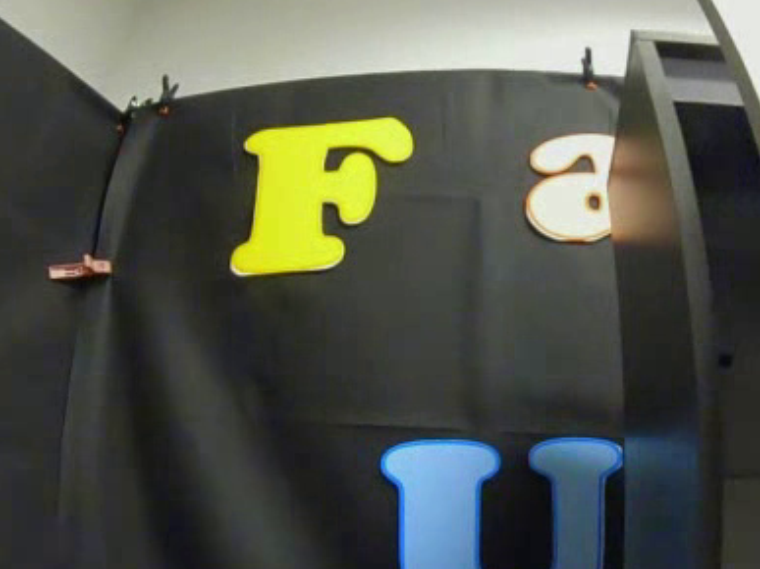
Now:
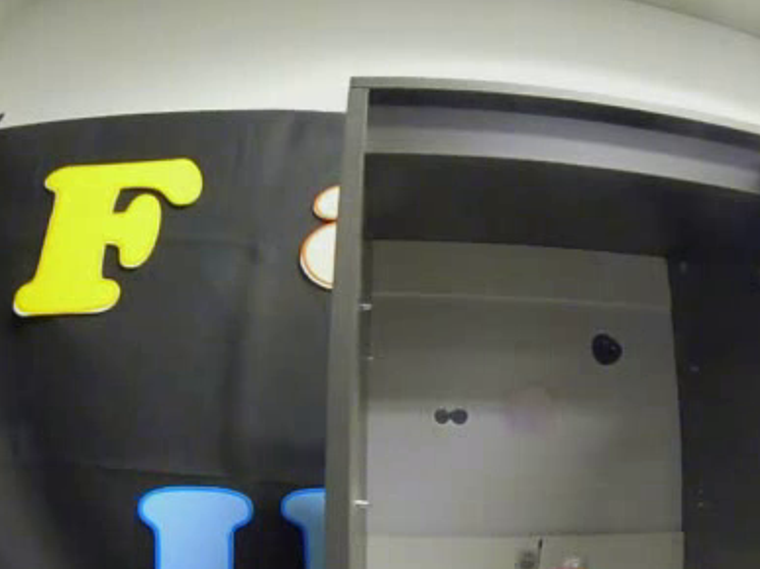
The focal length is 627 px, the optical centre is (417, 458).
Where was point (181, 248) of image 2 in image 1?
[401, 204]
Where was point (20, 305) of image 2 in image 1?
[238, 265]
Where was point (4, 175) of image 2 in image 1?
[193, 142]
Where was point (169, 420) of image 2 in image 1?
[408, 375]
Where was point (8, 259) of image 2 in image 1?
[215, 222]
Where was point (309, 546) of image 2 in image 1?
[562, 497]
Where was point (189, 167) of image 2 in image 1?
[396, 126]
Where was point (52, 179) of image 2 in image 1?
[251, 142]
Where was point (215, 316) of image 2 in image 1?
[442, 270]
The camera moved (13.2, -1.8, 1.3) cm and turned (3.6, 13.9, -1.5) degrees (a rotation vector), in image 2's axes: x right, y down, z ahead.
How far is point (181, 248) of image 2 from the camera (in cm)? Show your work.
Match in image 1: (401, 204)
Lens distortion: too large to triangulate
Depth ≈ 85.4 cm
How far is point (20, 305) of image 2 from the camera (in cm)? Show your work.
Match in image 1: (238, 265)
Lens distortion: too large to triangulate
Depth ≈ 79.9 cm
